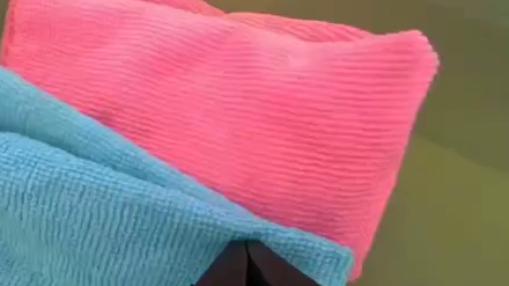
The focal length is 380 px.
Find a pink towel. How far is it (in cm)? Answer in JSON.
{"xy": [275, 110], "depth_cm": 11.5}
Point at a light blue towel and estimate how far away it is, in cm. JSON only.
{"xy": [38, 234], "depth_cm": 11.2}
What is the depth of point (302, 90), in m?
0.113
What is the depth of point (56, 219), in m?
0.109
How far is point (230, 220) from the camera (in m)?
0.104
